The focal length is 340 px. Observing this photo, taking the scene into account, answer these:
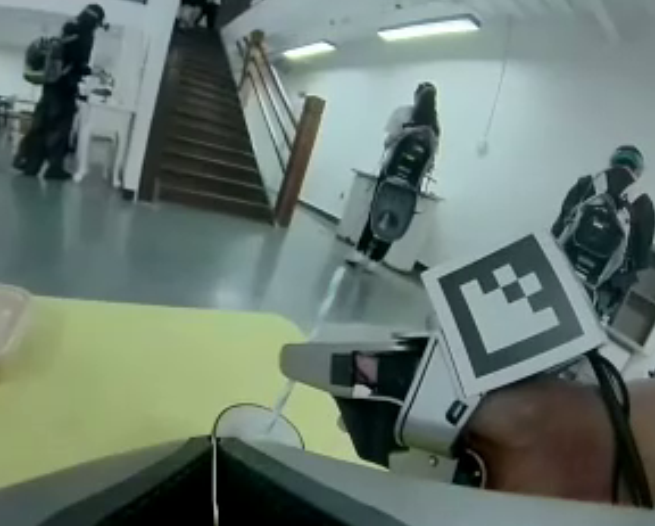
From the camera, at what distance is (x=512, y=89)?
9.469 feet

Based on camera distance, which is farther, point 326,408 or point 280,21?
point 280,21

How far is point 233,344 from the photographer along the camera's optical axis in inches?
20.68

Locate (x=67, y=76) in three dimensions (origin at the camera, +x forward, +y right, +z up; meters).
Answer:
(2.096, -2.044, 1.623)

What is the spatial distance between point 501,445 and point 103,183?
11.394ft

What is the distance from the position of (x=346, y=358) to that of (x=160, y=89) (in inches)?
112.89

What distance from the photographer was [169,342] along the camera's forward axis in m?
0.46

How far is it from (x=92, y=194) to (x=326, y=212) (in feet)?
9.96

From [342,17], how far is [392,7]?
699mm

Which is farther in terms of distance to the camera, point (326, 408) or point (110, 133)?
point (110, 133)

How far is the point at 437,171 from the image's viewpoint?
3.47 metres

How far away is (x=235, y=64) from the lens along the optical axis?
4.87 metres

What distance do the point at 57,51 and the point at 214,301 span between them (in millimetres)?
2518

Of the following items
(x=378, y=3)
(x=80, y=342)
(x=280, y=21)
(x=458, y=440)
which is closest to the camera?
(x=458, y=440)

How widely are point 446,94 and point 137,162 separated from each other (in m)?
3.03

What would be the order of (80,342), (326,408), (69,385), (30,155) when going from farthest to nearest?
(30,155), (326,408), (80,342), (69,385)

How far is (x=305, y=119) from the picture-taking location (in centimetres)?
311.0

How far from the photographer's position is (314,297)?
2.08 meters

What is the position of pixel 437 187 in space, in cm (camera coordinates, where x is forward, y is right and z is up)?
(346.9, 109.3, 72.2)

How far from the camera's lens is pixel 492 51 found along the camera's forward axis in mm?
3000

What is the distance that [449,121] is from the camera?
337.5 cm

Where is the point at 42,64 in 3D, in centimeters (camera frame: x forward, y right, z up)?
(191.1, -217.4, 168.5)

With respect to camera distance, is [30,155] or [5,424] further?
[30,155]
